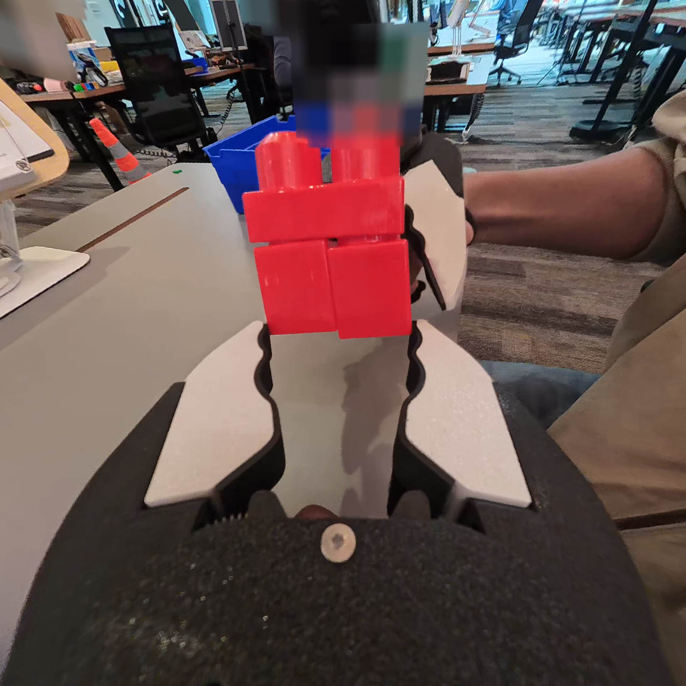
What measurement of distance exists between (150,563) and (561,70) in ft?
21.994

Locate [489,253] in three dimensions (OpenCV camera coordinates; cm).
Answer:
(82.6, -50.5, 162.5)

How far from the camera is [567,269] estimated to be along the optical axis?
1468mm

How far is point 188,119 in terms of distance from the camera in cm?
241.8

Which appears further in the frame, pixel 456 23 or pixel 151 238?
pixel 456 23

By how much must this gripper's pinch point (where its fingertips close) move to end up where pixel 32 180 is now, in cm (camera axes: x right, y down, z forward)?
(-37.9, -19.0, 21.0)

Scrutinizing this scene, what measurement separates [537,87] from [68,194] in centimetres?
626.5

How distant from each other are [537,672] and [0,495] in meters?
0.338

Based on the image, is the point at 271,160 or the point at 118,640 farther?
the point at 271,160

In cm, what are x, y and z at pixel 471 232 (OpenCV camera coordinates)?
(8.2, -7.1, 18.5)

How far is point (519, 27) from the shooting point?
13.038 feet

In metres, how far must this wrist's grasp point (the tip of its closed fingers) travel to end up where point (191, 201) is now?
0.595

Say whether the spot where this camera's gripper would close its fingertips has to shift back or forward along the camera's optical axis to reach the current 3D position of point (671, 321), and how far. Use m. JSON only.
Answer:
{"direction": "forward", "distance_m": 0.085}

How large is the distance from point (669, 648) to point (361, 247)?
12.55 inches

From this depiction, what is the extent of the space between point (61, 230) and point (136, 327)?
40.4 cm

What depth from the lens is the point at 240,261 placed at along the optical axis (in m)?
0.406

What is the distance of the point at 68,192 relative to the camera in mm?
3010

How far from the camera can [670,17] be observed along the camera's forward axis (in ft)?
6.159

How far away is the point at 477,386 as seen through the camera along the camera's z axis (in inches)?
3.46

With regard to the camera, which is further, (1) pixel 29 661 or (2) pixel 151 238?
(2) pixel 151 238

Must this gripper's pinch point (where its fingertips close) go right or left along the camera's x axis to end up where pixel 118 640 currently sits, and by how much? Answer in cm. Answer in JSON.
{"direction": "left", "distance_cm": 2.9}

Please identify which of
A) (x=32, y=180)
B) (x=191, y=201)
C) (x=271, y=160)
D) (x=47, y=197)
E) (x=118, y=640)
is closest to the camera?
(x=118, y=640)

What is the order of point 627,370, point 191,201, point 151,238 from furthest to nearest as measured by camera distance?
point 191,201 → point 151,238 → point 627,370

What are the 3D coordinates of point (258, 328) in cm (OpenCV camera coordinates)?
(-3.4, -0.6, 11.6)

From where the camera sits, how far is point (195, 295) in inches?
14.20

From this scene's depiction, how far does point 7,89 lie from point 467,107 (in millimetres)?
3785

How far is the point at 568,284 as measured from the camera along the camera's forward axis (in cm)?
139.5
